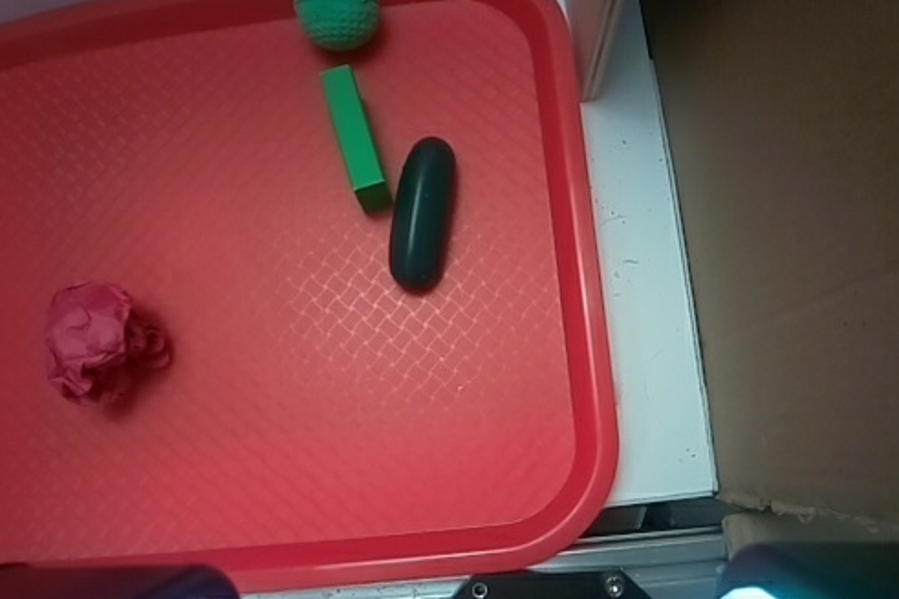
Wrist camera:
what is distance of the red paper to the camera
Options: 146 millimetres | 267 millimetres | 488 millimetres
267 millimetres
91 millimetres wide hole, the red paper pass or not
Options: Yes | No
Yes
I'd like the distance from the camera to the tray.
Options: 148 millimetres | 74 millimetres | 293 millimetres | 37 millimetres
293 millimetres
